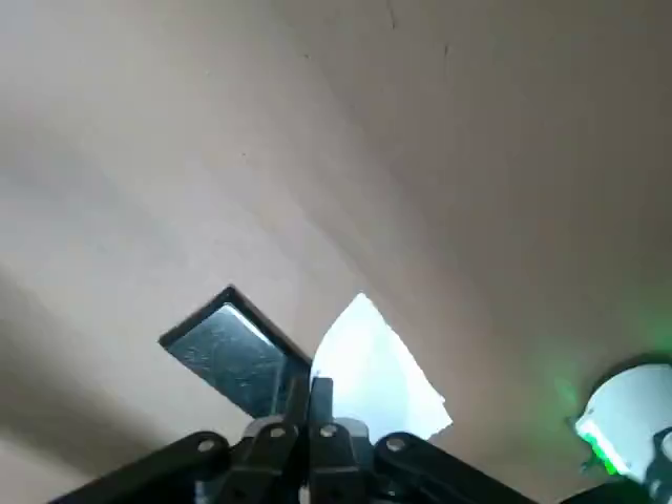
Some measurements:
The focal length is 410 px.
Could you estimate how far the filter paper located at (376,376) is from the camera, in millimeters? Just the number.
161
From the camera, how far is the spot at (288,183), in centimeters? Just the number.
43.9
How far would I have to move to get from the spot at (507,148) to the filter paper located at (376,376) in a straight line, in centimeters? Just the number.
35.0
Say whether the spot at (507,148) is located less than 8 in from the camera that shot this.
nope
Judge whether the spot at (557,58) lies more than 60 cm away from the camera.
nope
